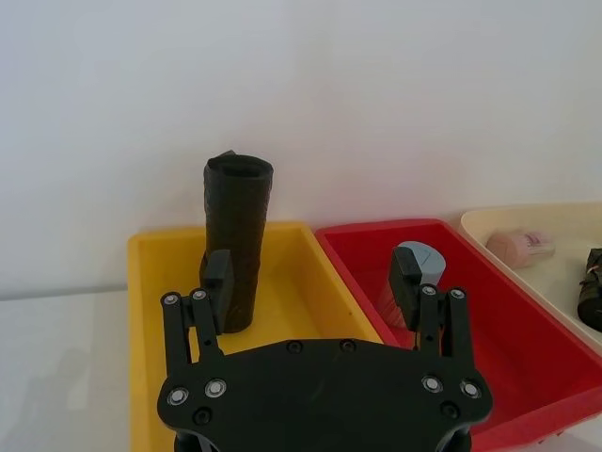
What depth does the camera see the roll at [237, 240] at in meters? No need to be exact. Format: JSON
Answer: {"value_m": 0.30}
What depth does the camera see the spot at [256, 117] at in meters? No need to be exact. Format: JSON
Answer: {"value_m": 0.34}
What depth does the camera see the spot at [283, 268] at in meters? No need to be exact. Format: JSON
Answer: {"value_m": 0.45}
